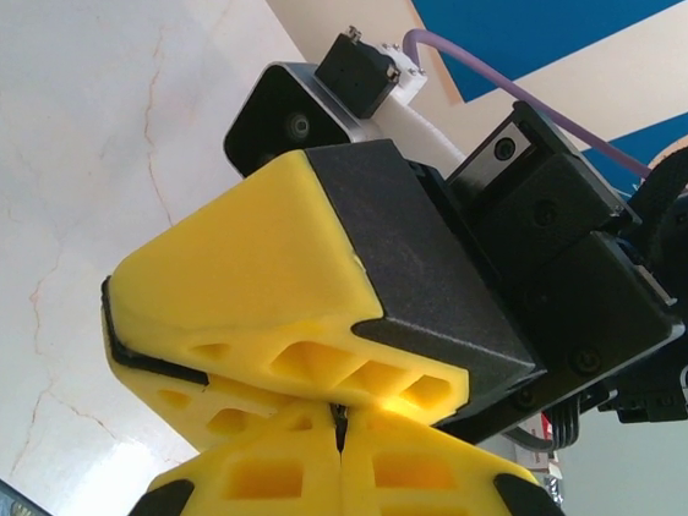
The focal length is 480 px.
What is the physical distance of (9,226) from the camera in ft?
0.810

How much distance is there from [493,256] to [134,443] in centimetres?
24.4

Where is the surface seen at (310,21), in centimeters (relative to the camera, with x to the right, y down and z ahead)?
(-4.0, -28.2, 56.1)

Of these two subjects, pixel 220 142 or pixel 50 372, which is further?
pixel 220 142

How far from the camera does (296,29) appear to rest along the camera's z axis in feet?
1.823

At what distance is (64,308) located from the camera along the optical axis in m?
0.260

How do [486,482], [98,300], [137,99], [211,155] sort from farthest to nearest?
[211,155] > [137,99] > [98,300] > [486,482]

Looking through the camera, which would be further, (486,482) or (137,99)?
(137,99)

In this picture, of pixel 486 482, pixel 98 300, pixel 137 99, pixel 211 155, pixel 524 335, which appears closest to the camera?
pixel 486 482

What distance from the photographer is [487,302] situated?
0.302 feet

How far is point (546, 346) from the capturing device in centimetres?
10.4

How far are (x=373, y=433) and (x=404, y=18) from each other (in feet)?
1.835

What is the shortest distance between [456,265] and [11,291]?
9.48 inches

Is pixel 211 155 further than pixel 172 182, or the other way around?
pixel 211 155

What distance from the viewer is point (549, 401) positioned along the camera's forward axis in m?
0.103

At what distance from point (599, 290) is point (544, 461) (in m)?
0.747

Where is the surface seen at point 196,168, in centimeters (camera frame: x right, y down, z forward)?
(-11.3, -6.9, 36.5)

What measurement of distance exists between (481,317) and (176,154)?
1.039 feet

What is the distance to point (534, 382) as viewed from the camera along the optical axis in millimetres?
104

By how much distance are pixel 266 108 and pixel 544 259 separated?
0.099 meters

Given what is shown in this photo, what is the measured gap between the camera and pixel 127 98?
33.0cm

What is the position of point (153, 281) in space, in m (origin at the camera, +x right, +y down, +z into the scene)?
(-0.030, 0.004, 0.075)

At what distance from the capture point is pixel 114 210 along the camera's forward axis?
29.9cm
